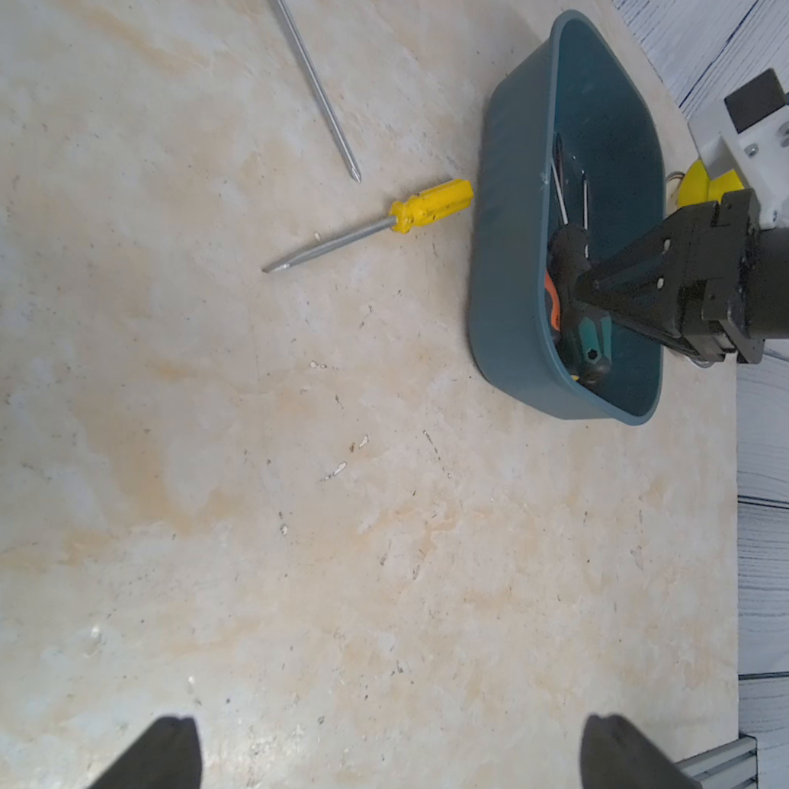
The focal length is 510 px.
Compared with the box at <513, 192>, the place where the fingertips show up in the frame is lower.
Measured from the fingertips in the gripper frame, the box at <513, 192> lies 3.4 in right, 2.8 in up and 11.0 in forward.
